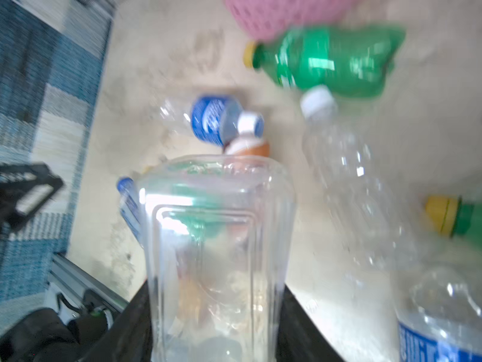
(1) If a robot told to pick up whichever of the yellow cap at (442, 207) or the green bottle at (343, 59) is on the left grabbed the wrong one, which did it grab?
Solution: the yellow cap
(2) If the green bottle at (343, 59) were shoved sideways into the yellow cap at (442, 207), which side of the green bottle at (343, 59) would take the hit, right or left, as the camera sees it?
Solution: right
